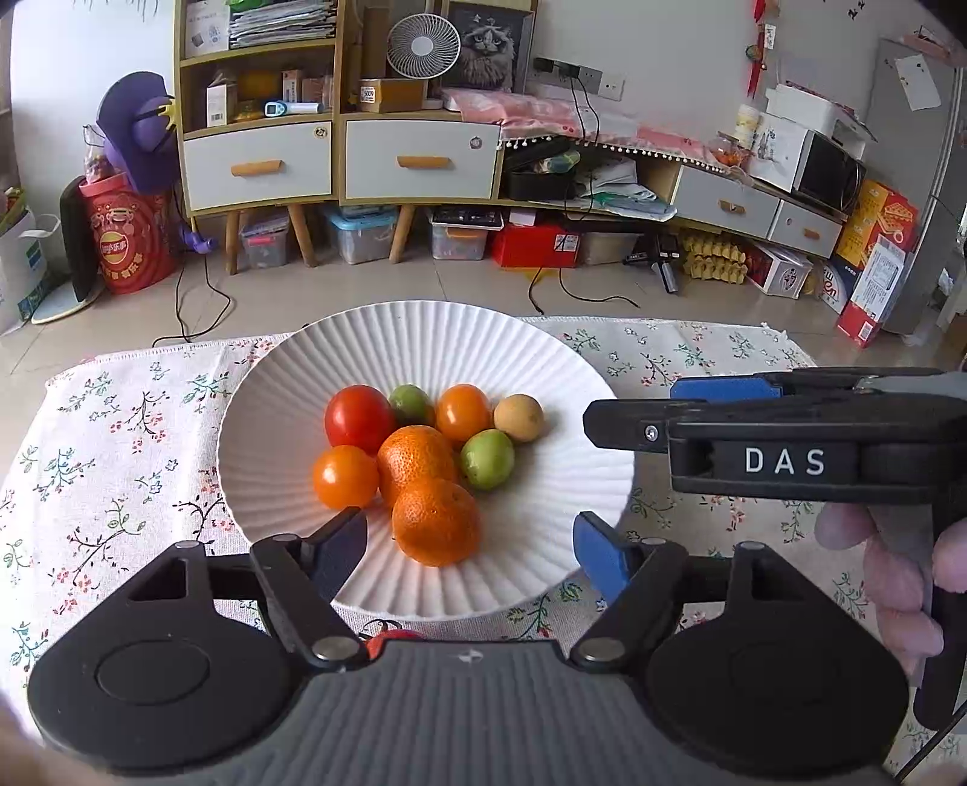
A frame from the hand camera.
Q1. Please check if the orange seen at (x=434, y=514)'s width goes beyond 6 centimetres. Yes or no?
A1. No.

Q2. How far does the red bucket seen at (x=129, y=225) sit from the red tomato seen at (x=361, y=418), in cm? Tell me briefly.
A2. ~112.8 centimetres

Q3. what is distance between the orange seen at (x=434, y=514) and the white ribbed plate seen at (x=434, y=345)
Use cm. Tell me briefly.
A3. It's about 14.1 centimetres.

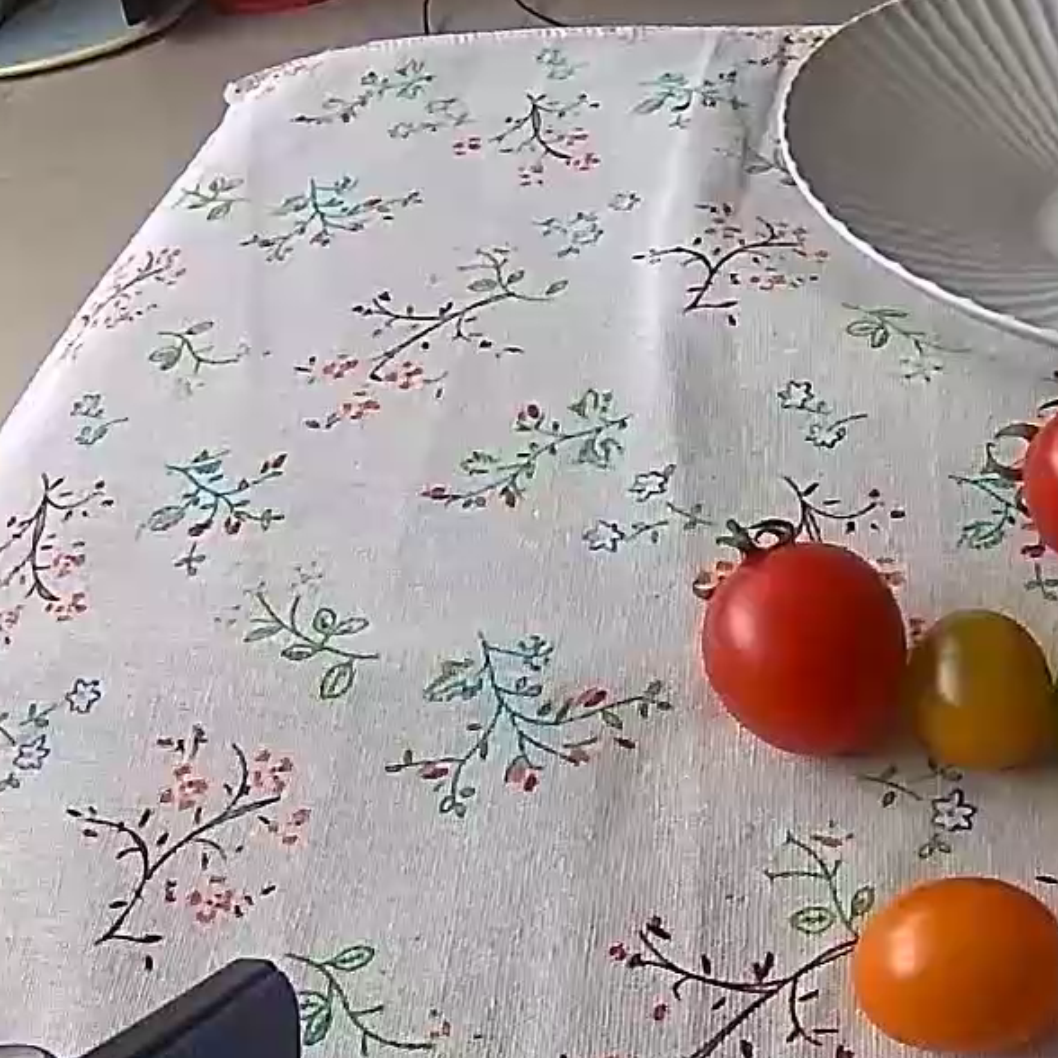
Q4. Please check if the large red tomato seen at (x=803, y=639)'s width goes beyond 7.5 centimetres. Yes or no?
A4. No.

Q5. How far does the large red tomato seen at (x=803, y=639) sit from the orange tomato seen at (x=963, y=965), in cm? Tell me briefly.
A5. ~6.6 centimetres

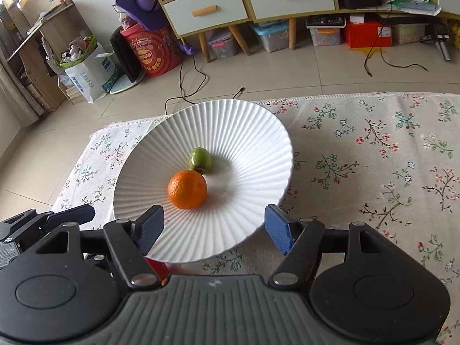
Q6. Please check if the small orange seen at (x=186, y=186)'s width goes beyond 9 centimetres. Yes or no?
A6. No.

Q7. How far does the white ribbed plate seen at (x=249, y=144) sit from the small orange seen at (x=186, y=186), in cm? Tell me briefly.
A7. ~8.3 centimetres

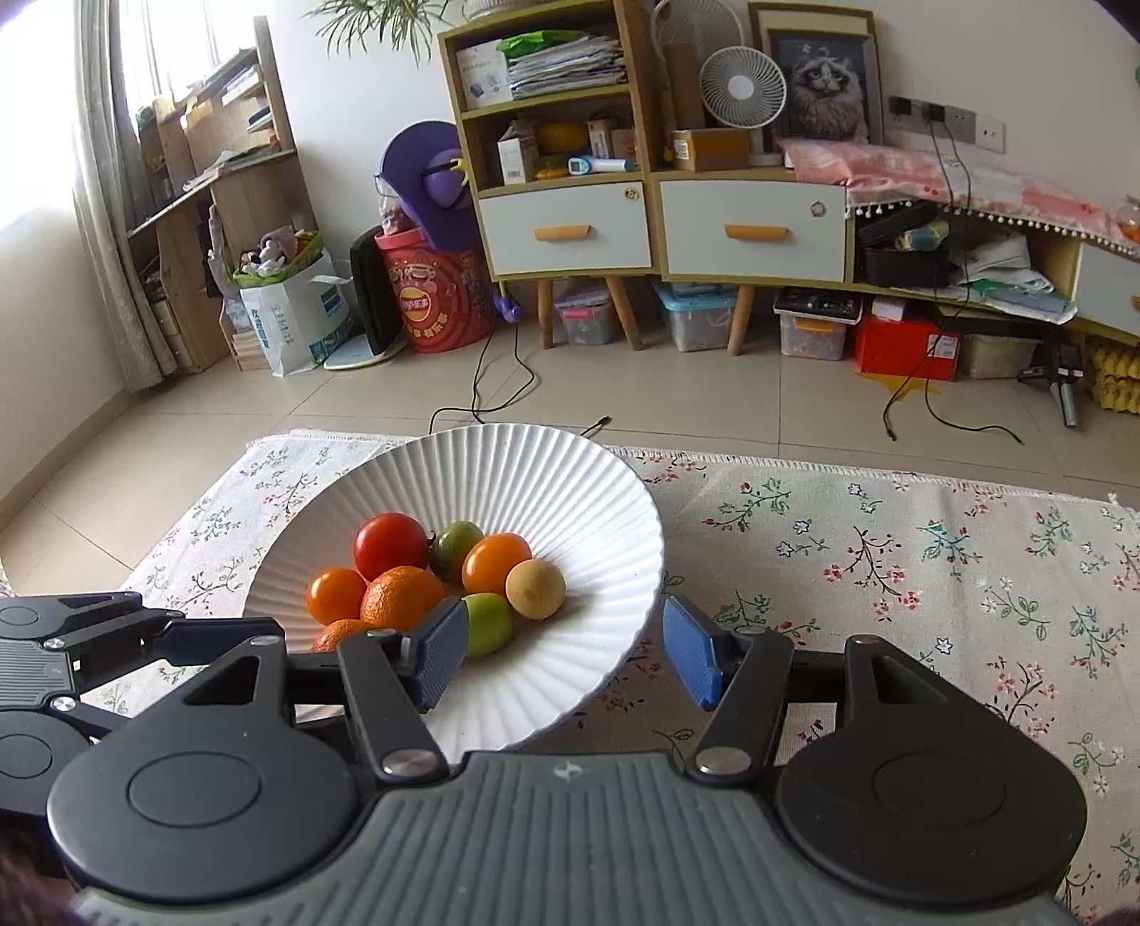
Q8. How far does the tan rough-skinned round fruit seen at (x=536, y=586) sit from the flowered cloth seen at (x=1007, y=590), in cm? Tell me briefly.
A8. ~23.9 centimetres

